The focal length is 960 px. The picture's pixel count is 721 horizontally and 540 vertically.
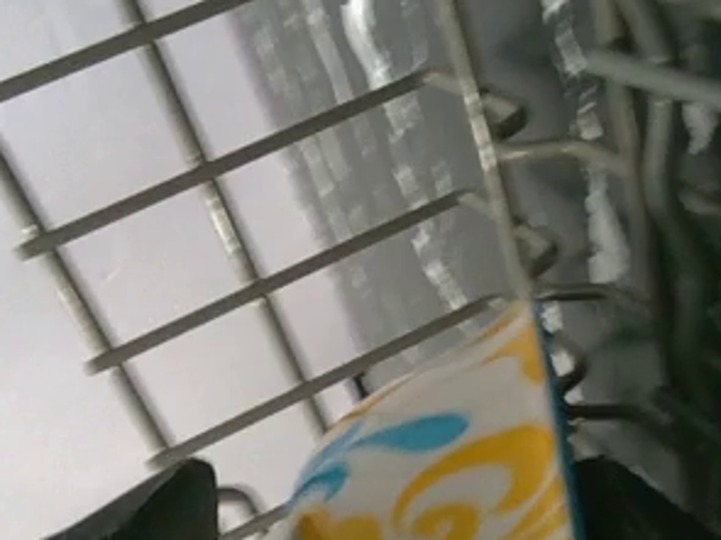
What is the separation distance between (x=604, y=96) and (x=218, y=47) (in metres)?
0.444

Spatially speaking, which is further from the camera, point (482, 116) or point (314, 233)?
point (314, 233)

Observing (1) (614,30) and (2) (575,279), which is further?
(2) (575,279)

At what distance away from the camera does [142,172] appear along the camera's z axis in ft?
1.956

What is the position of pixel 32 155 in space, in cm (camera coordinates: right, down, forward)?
(-18.4, -6.4, 57.0)

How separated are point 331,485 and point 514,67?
95 millimetres

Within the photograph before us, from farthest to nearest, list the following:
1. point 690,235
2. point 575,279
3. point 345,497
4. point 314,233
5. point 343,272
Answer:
point 314,233, point 343,272, point 575,279, point 690,235, point 345,497

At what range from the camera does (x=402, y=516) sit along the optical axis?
0.391 ft

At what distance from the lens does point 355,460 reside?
13.1cm

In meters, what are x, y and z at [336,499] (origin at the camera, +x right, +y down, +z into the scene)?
(-0.003, 0.031, 0.126)

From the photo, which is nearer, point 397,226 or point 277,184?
point 397,226

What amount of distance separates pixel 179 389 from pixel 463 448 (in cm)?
57.9

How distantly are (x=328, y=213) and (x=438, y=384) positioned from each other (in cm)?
35.7

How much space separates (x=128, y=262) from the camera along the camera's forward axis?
2.041 feet

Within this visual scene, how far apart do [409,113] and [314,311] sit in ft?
1.344

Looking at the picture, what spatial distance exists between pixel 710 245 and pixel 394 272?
0.258 meters

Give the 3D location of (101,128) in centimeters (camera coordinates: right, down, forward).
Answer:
(-14.7, -8.0, 57.5)

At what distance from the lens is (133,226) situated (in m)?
0.611

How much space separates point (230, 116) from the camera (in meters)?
0.595

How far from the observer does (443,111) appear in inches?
9.54

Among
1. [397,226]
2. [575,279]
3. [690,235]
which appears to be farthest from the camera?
[397,226]

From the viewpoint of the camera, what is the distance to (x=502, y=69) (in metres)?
0.193

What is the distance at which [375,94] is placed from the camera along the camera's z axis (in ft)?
0.972
